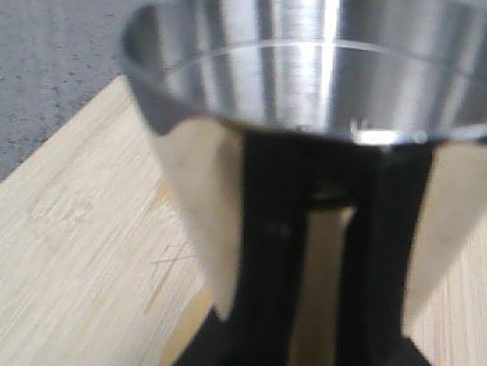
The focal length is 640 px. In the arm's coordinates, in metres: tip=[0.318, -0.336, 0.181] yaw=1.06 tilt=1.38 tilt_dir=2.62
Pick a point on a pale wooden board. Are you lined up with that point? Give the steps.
Pale wooden board: at (34, 324)
Going straight down, the gripper lands at: (299, 345)
Gap right in the image ≈ -0.068 m
Gap up in the image ≈ 0.048 m
Image right, in the arm's axes = (cos(yaw), sin(yaw)) = (cos(1.06), sin(1.06)) = (0.489, 0.872)
Image up, in the arm's axes = (-sin(yaw), cos(yaw)) = (-0.872, 0.489)
Move = gap right × image right + gap up × image up = -0.068 × (0.489, 0.872) + 0.048 × (-0.872, 0.489) = (-0.075, -0.036) m
New position = tip + move = (0.318, -0.336) + (-0.075, -0.036) = (0.243, -0.372) m
Distance to move = √((-0.075)² + (-0.036)²) = 0.083 m
Lined up (within 0.02 m)? 0.083 ≥ 0.02, so no
